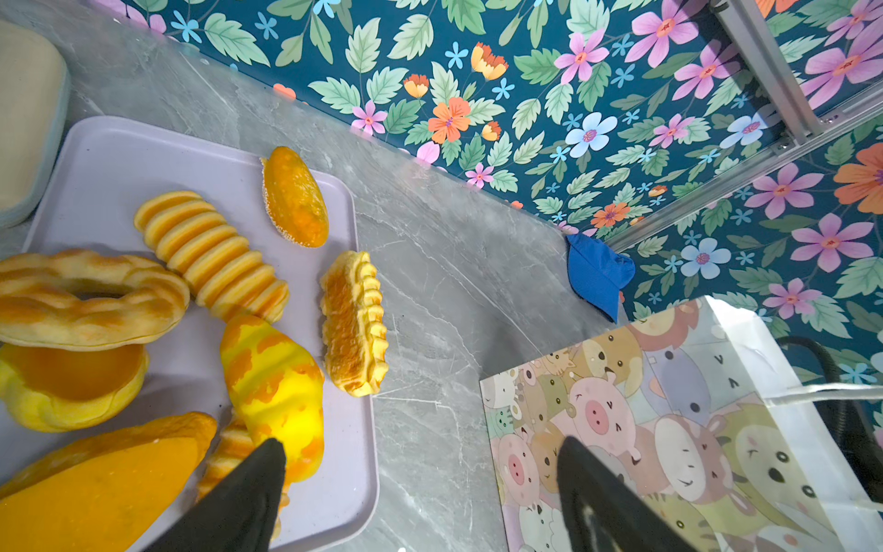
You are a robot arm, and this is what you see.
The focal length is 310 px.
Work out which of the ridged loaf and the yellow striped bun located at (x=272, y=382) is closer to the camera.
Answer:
yellow striped bun
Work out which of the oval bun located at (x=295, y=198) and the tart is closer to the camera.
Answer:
tart
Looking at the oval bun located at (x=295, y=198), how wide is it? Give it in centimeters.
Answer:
6.0
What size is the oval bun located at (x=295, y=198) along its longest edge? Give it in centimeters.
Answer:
10.9
